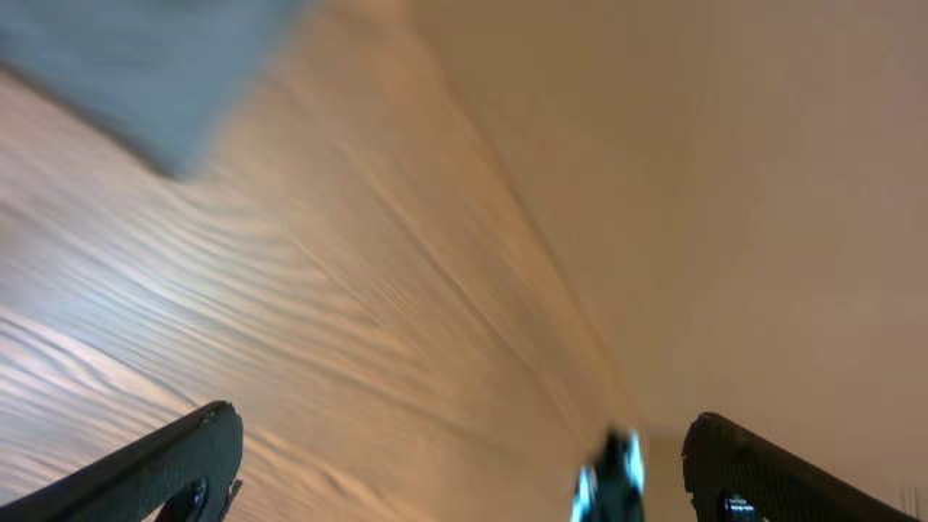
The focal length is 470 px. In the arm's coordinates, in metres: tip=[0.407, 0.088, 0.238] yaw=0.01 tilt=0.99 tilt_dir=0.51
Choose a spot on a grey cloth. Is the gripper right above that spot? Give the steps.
Grey cloth: at (150, 63)
Where the gripper would land: (77, 311)
Gap right in the image ≈ 0.030 m
Gap up in the image ≈ 0.136 m
Image right, in the arm's axes = (cos(yaw), sin(yaw)) = (cos(0.01), sin(0.01)) = (1.000, 0.010)
Image up, in the arm's axes = (-sin(yaw), cos(yaw)) = (-0.010, 1.000)
Move = gap right × image right + gap up × image up = 0.030 × (1.000, 0.010) + 0.136 × (-0.010, 1.000) = (0.029, 0.136) m
New position = tip + move = (0.407, 0.088) + (0.029, 0.136) = (0.436, 0.224) m
Length of the move = √(0.029² + 0.136²) = 0.139 m
Lined up (within 0.02 m)? 0.139 ≥ 0.02, so no
